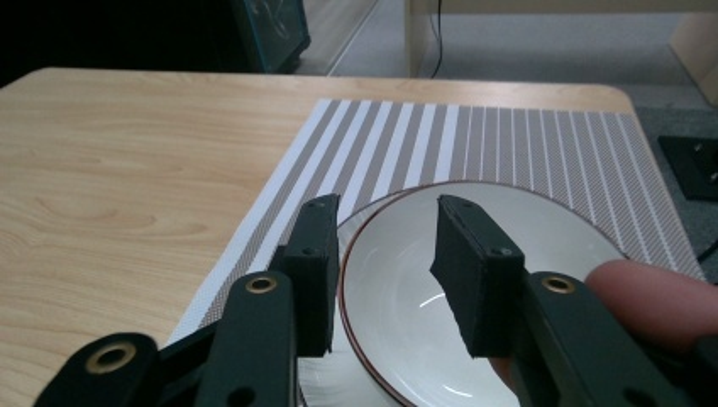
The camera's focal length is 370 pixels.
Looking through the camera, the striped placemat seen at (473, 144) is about 32.5 cm away.
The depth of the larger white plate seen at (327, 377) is 18.1 cm.
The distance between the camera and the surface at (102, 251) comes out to 28.3 cm.
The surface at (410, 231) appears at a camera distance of 18.9 cm.
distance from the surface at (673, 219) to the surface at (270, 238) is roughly 28.0 cm
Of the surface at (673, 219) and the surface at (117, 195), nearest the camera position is the surface at (673, 219).
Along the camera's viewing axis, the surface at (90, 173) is 35.8 cm out.
